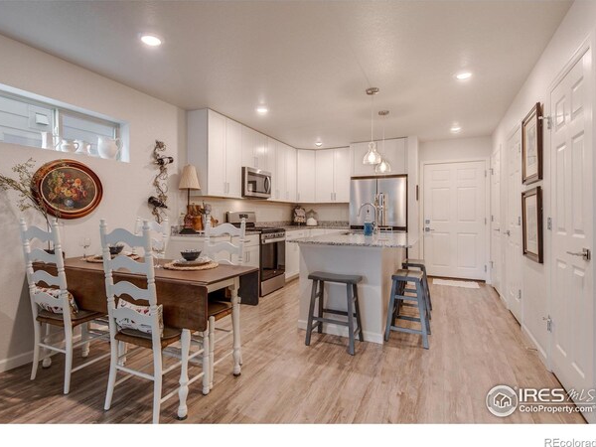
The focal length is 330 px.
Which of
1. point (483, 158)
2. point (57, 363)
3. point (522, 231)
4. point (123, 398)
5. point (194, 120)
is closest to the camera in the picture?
point (123, 398)

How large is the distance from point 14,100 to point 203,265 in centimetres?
209

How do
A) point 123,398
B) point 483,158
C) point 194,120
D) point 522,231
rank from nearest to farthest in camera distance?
point 123,398, point 522,231, point 194,120, point 483,158

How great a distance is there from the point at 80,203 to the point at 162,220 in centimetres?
94

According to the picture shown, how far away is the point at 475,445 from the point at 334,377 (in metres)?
1.56

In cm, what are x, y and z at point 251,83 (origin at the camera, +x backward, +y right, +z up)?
(-333, -47, 141)

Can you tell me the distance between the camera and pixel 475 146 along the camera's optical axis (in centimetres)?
558

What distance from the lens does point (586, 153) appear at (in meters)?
1.89

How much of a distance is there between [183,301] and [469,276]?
518 cm

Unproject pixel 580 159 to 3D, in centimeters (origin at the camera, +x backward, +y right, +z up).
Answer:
(-198, 166, 38)

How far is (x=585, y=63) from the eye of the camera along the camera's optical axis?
1.91m

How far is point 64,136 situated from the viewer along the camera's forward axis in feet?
9.57

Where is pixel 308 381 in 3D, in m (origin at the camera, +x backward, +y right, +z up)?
(-2.28, 0.07, -1.09)

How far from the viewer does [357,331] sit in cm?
305

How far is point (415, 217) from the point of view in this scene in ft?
18.0

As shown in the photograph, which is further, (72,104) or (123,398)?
(72,104)

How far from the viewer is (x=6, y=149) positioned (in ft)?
8.02

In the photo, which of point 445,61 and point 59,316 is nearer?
point 59,316

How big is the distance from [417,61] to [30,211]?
3.43 metres

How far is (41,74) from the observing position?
8.65 feet

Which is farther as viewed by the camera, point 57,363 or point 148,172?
point 148,172

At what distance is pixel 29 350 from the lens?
259cm

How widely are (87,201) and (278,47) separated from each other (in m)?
2.15
